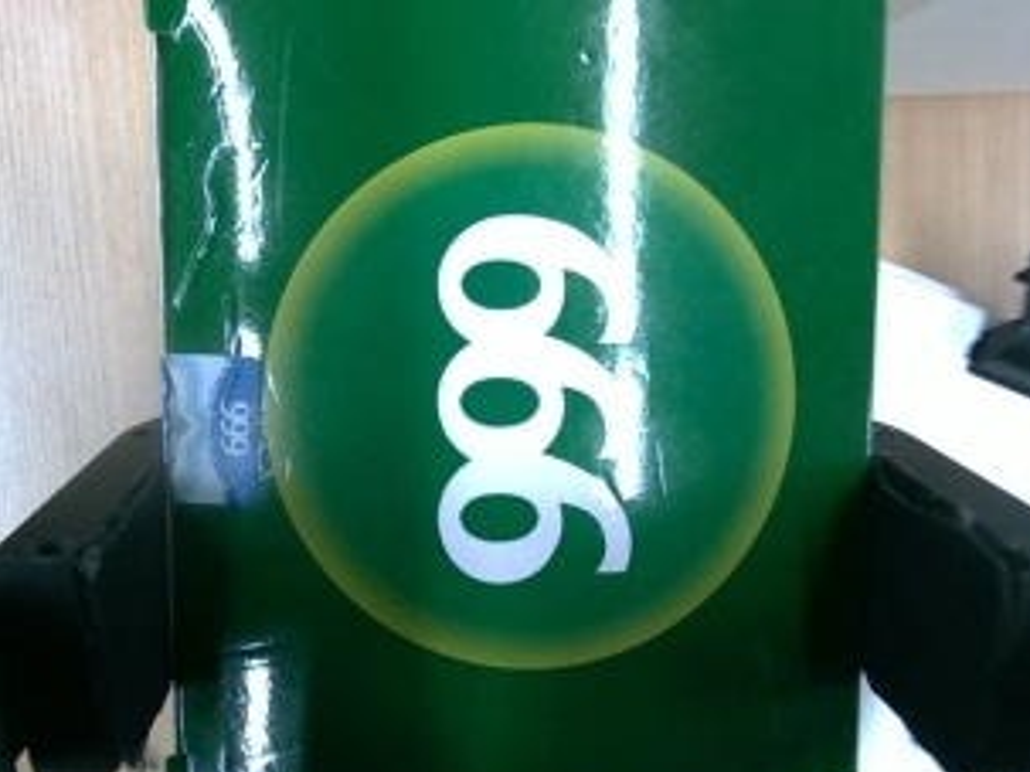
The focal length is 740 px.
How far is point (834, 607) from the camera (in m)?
0.071
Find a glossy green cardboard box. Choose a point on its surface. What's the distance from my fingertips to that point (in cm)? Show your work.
Where the fingertips would meet: pixel (502, 450), depth ≈ 11.2 cm
Glossy green cardboard box: pixel (521, 198), depth ≈ 6.2 cm
Forward = object depth − fingertip depth = 6.2 − 11.2 = -5.0 cm
Right of the fingertips ≈ -0.2 cm
Down from the fingertips ≈ -2.4 cm
Distance = √(forward² + right² + down²) = √((-5.0)² + (-0.2)² + (-2.4)²) = 5.5 cm
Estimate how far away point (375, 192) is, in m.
0.062
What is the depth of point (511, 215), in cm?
6.2
